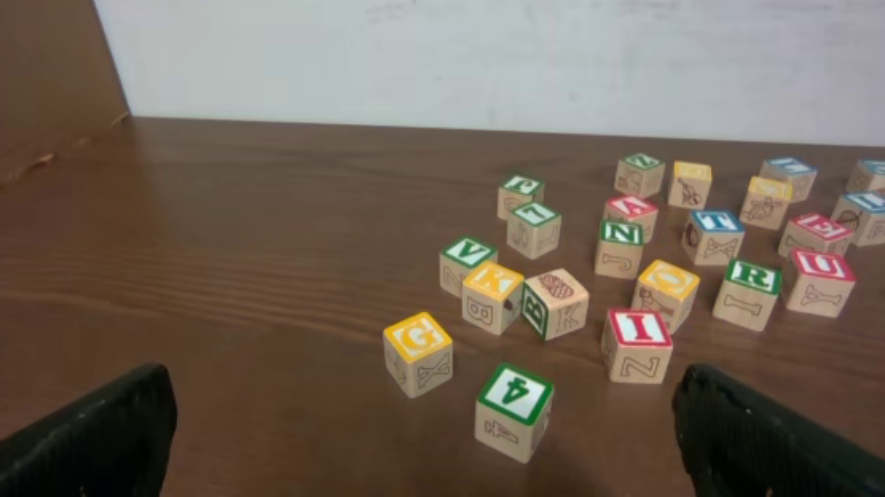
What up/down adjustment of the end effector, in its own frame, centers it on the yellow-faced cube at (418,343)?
Down 12.1 centimeters.
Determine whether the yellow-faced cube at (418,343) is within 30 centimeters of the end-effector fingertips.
Yes.
